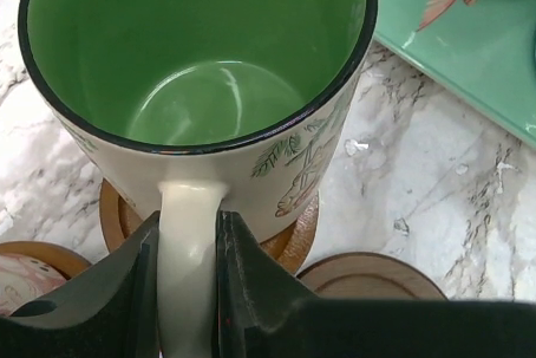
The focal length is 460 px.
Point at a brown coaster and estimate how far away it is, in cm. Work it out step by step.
Location: (351, 275)
Endpoints: (300, 275), (426, 276)
Span in the image = sqrt((426 - 300)**2 + (276 - 275)**2) = 126 px
Real span ~ 5.9 cm
Distance from the camera = focal length * real span / span in the image = 460 * 5.9 / 126 = 21.5 cm
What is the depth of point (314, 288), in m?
0.221
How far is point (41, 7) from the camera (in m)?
0.145
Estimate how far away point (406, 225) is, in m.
0.227
